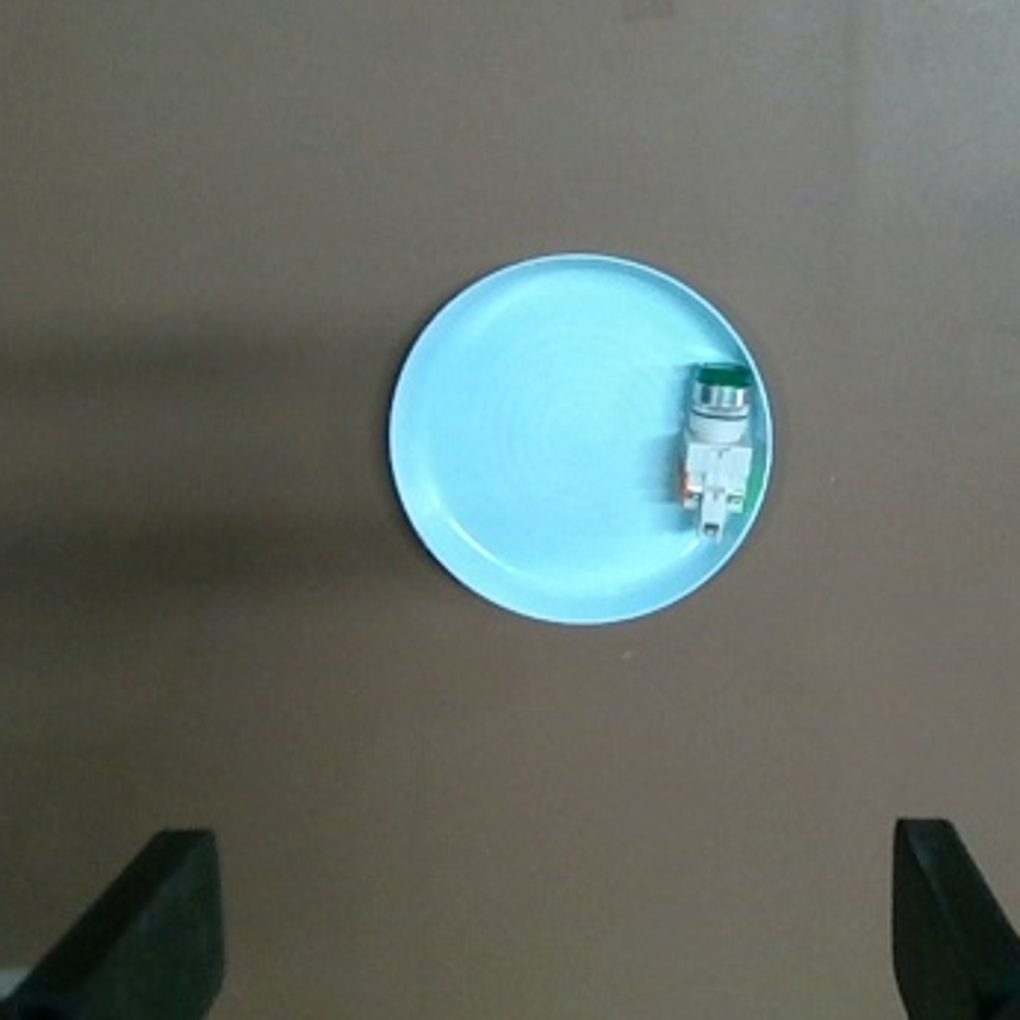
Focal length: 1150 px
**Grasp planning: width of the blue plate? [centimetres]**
Approximately 18.5 cm

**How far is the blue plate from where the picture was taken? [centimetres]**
Approximately 56.6 cm

